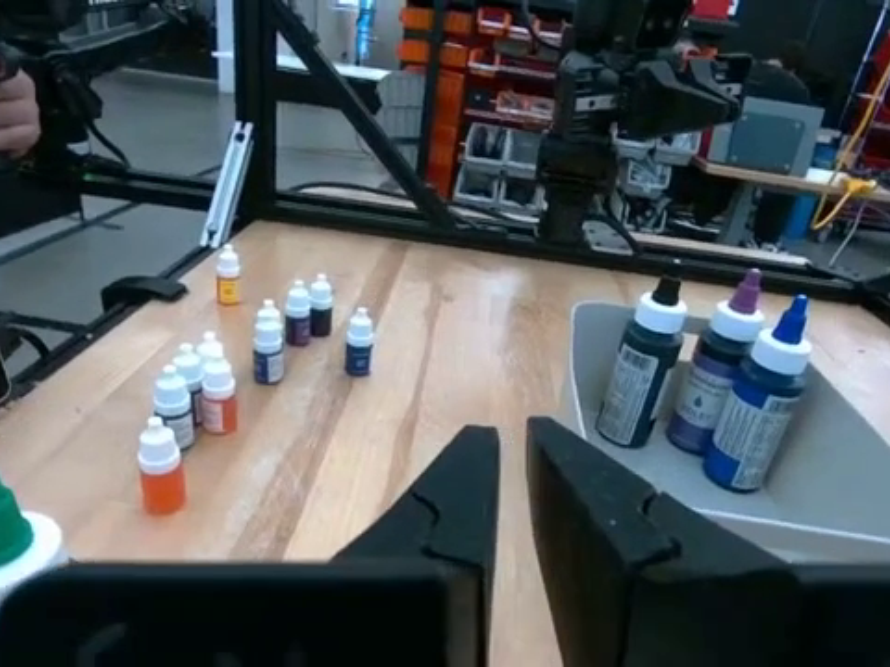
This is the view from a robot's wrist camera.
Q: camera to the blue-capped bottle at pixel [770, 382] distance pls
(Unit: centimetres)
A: Depth: 32.0 centimetres.
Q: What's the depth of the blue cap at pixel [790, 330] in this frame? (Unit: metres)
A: Roughly 0.315 metres.
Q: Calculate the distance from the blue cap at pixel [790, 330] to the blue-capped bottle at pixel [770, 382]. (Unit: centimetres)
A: 2.9 centimetres or so.
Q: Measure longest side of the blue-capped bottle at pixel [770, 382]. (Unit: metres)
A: About 0.117 metres, I think.
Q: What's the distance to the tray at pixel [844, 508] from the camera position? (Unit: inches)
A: Depth: 11.4 inches.
